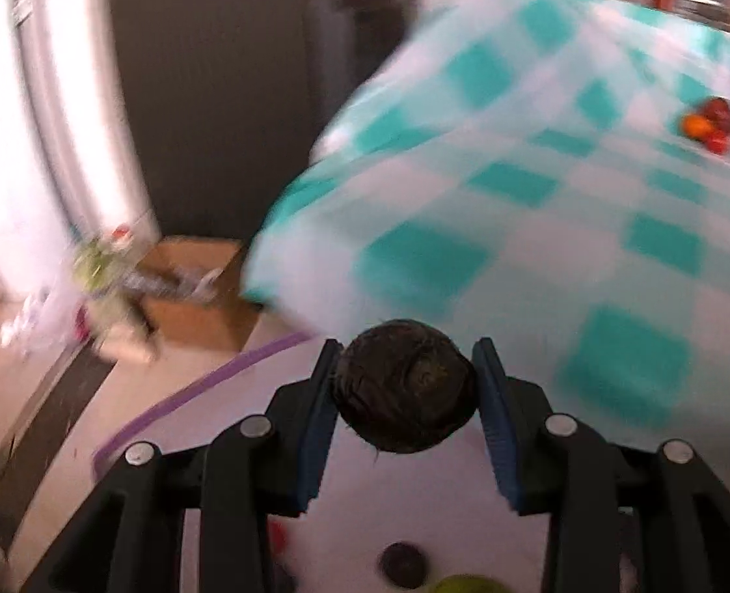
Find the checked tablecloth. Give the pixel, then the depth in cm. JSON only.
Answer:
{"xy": [640, 228], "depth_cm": 22.0}

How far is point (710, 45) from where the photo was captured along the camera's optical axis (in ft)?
1.168

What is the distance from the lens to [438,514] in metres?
0.318

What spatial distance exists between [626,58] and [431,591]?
1.951 ft

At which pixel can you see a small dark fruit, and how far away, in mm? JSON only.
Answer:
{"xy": [404, 566], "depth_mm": 267}

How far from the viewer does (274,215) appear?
26.1cm

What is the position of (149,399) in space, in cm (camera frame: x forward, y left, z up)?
(92.8, 57.3, -28.4)

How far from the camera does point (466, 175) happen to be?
0.907 feet

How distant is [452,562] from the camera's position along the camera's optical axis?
0.283 metres

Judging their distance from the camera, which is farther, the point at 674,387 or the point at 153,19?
the point at 153,19

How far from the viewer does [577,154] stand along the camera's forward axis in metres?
0.312

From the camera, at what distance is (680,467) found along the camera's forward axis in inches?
2.31

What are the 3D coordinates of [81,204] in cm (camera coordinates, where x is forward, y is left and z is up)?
(101.3, 91.2, 25.4)

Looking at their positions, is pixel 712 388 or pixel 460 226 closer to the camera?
pixel 712 388

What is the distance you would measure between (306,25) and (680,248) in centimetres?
68.6

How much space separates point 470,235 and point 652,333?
115 millimetres

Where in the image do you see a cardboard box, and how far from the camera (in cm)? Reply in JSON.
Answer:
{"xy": [191, 293], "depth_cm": 94.6}

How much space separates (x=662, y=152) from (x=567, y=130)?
11.7cm

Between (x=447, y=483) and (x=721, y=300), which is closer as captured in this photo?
(x=721, y=300)

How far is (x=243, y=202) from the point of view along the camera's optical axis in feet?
2.985

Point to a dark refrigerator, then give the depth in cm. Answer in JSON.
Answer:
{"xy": [256, 19], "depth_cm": 61.1}
